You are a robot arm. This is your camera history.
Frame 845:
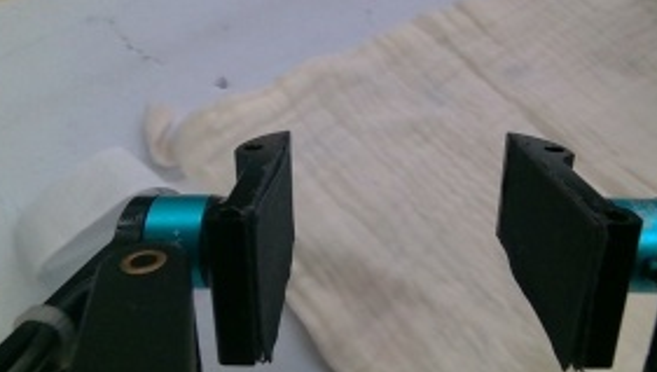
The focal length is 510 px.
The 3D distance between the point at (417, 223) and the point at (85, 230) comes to 118 mm.
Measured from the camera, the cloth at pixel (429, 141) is 213 mm away.
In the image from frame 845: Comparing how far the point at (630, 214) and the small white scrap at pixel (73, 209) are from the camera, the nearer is the point at (630, 214).
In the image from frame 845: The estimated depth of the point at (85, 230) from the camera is 177 mm.
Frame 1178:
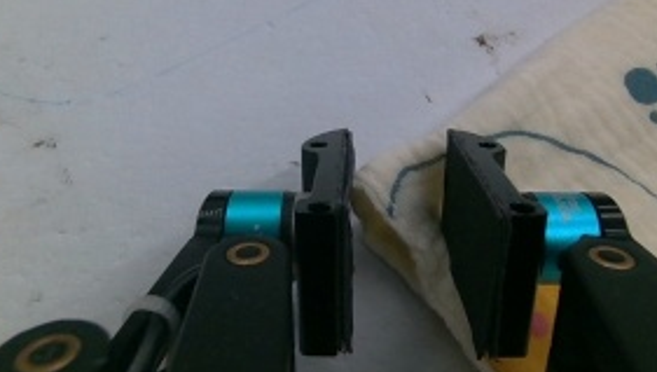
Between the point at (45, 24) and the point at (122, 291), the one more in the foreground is the point at (122, 291).
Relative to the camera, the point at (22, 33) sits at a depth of 132 mm.
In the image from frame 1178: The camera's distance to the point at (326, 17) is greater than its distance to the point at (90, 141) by 22 mm.
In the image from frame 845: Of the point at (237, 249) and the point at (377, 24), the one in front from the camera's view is the point at (237, 249).
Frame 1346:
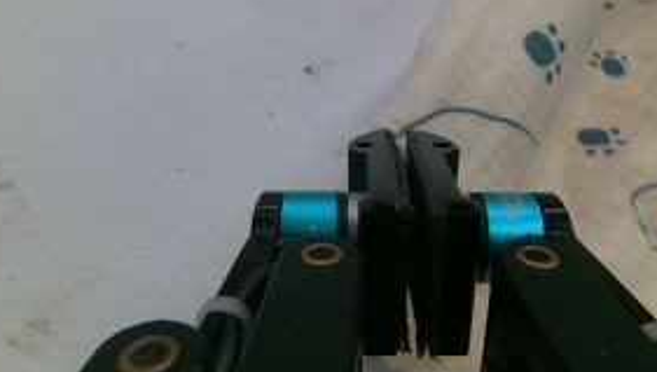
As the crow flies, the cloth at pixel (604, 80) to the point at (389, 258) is 160 mm.
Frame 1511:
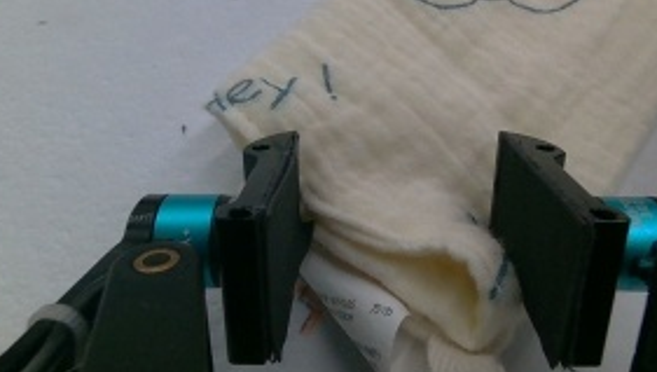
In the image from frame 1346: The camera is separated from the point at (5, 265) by 157 mm.
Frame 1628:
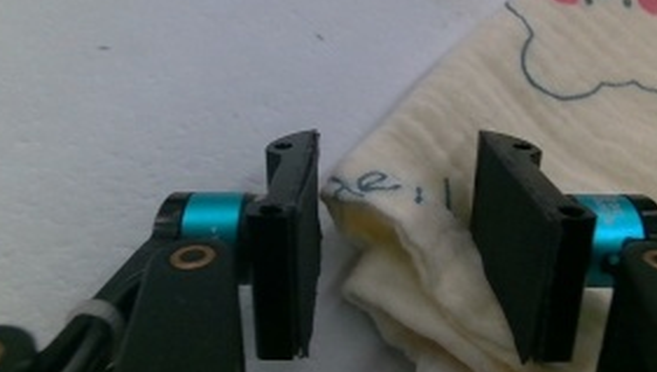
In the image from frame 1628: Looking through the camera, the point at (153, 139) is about 119 mm away.
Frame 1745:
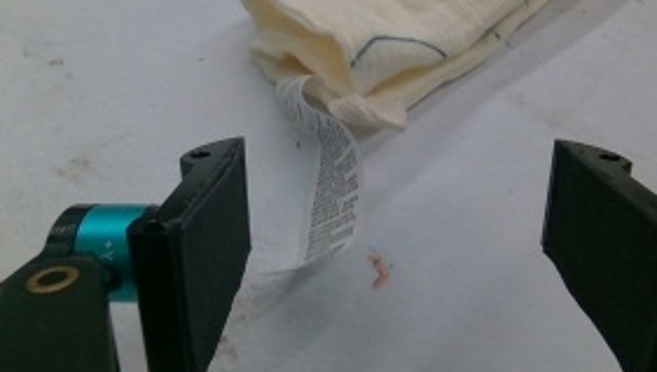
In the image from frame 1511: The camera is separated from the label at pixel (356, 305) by 88 mm.
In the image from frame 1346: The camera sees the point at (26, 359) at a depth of 142 mm.
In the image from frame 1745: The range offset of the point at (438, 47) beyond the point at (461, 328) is 29 mm.
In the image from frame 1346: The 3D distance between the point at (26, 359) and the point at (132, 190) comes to 56 mm.
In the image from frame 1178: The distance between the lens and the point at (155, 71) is 129 mm.
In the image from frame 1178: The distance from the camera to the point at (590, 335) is 62 mm.
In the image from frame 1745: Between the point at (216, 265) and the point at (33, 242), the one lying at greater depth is the point at (33, 242).
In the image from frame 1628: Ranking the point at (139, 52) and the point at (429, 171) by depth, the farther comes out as the point at (139, 52).
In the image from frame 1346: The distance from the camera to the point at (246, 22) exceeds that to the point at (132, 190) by 50 mm.
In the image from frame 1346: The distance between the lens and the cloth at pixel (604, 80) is 195 mm.
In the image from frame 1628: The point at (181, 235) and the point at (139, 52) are 70 mm apart.
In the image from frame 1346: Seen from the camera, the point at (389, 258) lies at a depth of 83 mm.
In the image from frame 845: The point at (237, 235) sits 76 mm from the camera.
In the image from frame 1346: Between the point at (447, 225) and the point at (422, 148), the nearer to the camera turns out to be the point at (447, 225).
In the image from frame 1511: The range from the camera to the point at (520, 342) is 91 mm.
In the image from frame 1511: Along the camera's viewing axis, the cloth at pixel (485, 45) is 114 mm out.
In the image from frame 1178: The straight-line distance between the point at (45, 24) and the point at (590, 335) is 142 mm.
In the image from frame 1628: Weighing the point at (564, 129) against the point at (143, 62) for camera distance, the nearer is the point at (564, 129).
